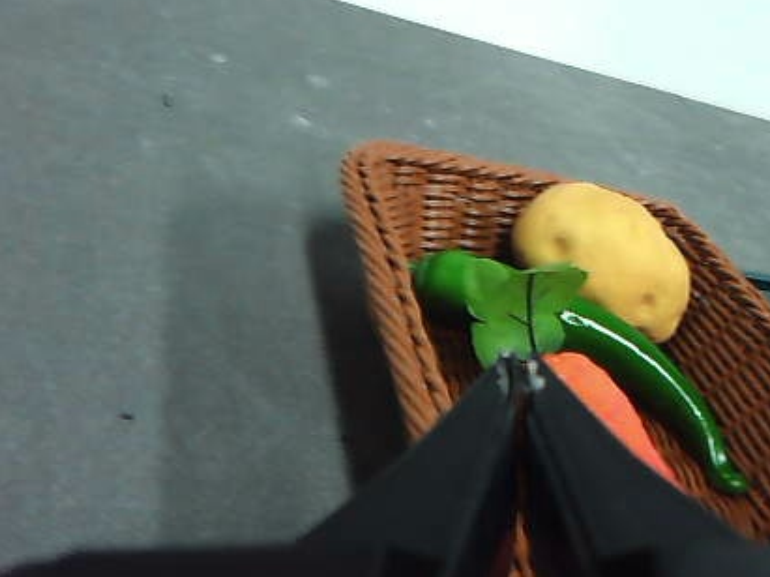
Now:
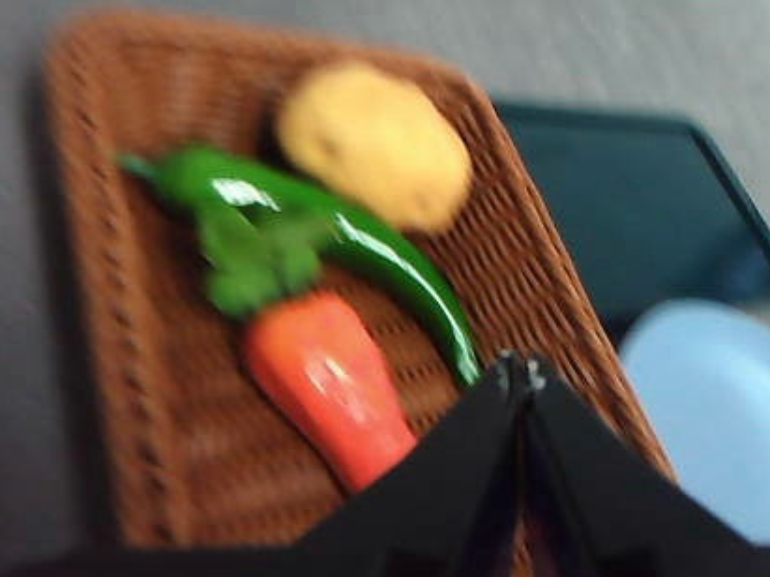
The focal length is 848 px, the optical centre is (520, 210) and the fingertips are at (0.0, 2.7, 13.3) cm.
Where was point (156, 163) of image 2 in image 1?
[416, 257]
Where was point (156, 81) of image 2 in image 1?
[412, 197]
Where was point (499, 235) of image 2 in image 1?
[729, 335]
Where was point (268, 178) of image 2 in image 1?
[510, 267]
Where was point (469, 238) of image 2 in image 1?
[699, 339]
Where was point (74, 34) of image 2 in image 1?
[358, 150]
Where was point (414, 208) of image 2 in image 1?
[643, 305]
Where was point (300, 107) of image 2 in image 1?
[533, 211]
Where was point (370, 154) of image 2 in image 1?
[598, 244]
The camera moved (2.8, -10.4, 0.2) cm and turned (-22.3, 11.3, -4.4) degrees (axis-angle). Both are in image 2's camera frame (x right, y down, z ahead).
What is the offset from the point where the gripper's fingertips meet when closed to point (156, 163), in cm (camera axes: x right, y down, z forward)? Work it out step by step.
Same point in image 1: (416, 257)
Lens distortion: small
Without the rotation = (416, 257) rotated by (22.3, -11.3, 4.4) degrees = (236, -107)
Disparity in y = -107 - 163 = -270 px
Pixels from centre = -107 - 210 = -317 px
Depth = (focal length · move down - pixels from centre · move ahead) / disparity = (848 · (-10.4) - (-317) · 0.2) / (-270) = (-8819.2 - (-63.4)) / (-270) = -8755.8 / (-270) = 32.4 cm
Right of the camera = (x - centre x) · depth / focal length = (156 - 520) · 32.4 / 848 = -13.9 cm
Down from the camera = (y - centre y) · depth / focal length = (163 - 210) · 32.4 / 848 = -1.8 cm
From the fingertips = (right, down, depth) - fingertips = (-13.9, -1.8, 32.4) - (0.0, 2.7, 13.3) = (-13.9, -4.5, 19.1) cm
Between the fingers? no
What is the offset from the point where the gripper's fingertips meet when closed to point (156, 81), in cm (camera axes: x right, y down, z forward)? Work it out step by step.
Same point in image 1: (412, 197)
Lens distortion: small
Without the rotation = (412, 197) rotated by (22.3, -11.3, 4.4) degrees = (230, -181)
Disparity in y = -181 - 81 = -262 px
Pixels from centre = -181 - 210 = -391 px
Depth = (focal length · move down - pixels from centre · move ahead) / disparity = (848 · (-10.4) - (-391) · 0.2) / (-262) = (-8819.2 - (-78.2)) / (-262) = -8741 / (-262) = 33.4 cm
Right of the camera = (x - centre x) · depth / focal length = (156 - 520) · 33.4 / 848 = -14.3 cm
Down from the camera = (y - centre y) · depth / focal length = (81 - 210) · 33.4 / 848 = -5.1 cm
From the fingertips = (right, down, depth) - fingertips = (-14.3, -5.1, 33.4) - (0.0, 2.7, 13.3) = (-14.3, -7.8, 20.1) cm
Between the fingers? no
